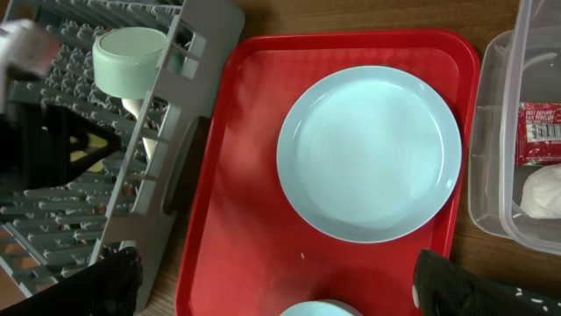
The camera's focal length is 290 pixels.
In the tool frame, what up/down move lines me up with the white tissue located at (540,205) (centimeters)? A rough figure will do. The up/down move of the end effector in its own frame that lines it up with the white tissue located at (540,205) is 5 centimeters down.
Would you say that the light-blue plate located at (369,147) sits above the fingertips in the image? Yes.
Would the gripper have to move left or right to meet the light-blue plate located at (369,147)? It's right for the light-blue plate located at (369,147).
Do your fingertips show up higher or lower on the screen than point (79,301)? The fingertips are higher in the shot.
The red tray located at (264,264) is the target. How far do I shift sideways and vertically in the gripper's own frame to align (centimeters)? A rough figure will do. The in-plane displacement from the gripper axis to the red tray located at (264,264) amounts to 2 centimeters to the left and 19 centimeters down.
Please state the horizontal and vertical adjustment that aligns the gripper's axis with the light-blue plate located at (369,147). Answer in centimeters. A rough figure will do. You'd move 10 centimeters to the right and 5 centimeters down.
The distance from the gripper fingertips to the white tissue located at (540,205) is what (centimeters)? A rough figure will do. Distance is 24 centimeters.
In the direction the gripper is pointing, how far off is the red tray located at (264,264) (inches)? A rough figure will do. About 7 inches along the axis.
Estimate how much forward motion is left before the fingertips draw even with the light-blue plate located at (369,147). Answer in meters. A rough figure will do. Roughly 0.21 meters.
